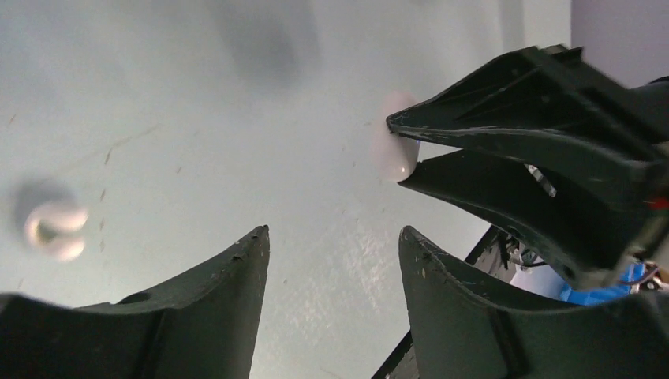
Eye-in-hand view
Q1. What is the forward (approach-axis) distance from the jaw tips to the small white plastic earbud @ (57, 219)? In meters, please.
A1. 0.012 m or so.

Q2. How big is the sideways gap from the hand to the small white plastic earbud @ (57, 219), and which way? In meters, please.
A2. That's 0.133 m to the left.

